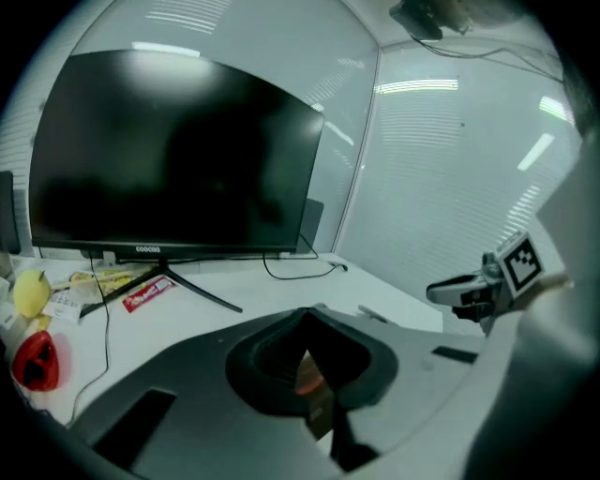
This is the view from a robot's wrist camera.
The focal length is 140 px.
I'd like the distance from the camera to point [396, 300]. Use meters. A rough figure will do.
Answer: Roughly 0.43 meters from the viewpoint.
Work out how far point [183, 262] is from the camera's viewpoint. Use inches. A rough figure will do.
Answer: The depth is 13 inches.
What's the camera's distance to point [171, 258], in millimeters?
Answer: That's 296 millimeters.
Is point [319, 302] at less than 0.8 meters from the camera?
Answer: Yes.
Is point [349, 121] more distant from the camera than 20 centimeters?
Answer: Yes.
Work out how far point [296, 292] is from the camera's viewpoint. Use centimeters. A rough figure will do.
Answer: Maybe 37 centimeters.
